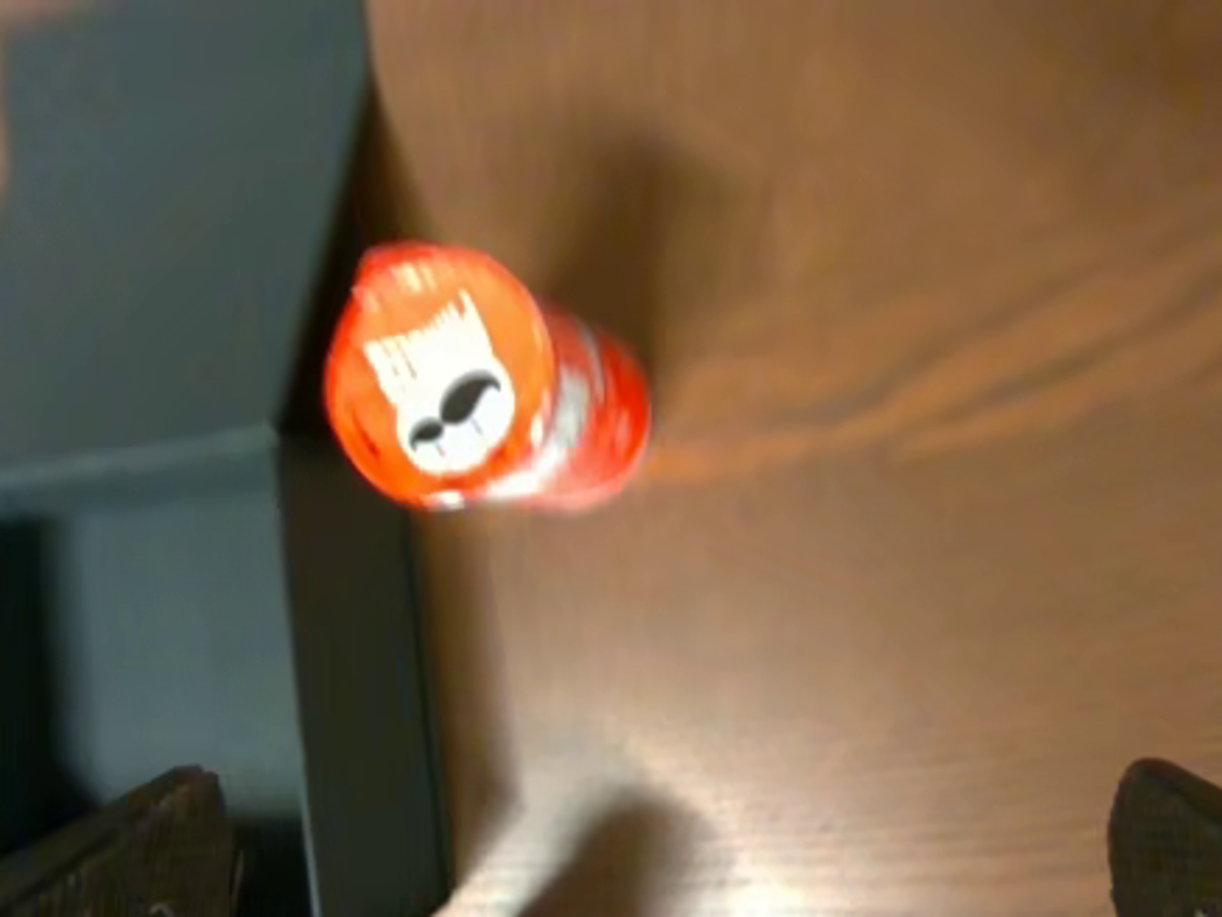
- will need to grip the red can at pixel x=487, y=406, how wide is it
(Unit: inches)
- roughly 2.6in
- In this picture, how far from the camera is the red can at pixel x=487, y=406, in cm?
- roughly 25.5cm
